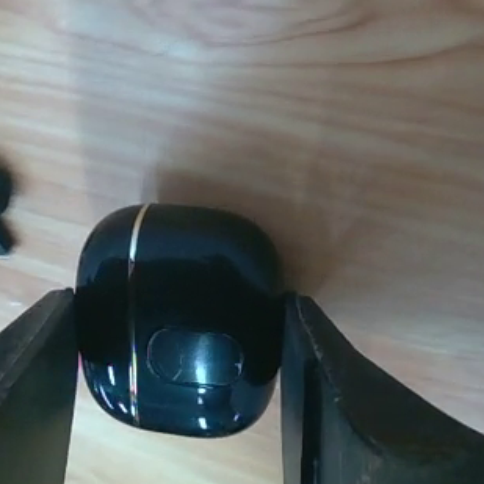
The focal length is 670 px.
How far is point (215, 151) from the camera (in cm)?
13.9
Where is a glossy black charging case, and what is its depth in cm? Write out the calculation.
Pixel: (179, 318)
Opposite edges: (169, 432), (188, 206)
Size in pixels = √((188 - 169)² + (432 - 206)²) = 227 px
Physical size ≈ 4.9 cm
Distance from the camera = focal length × physical size / size in pixels = 670 × 4.9 / 227 = 14.5 cm
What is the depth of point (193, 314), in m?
0.13
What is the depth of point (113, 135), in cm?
14.8
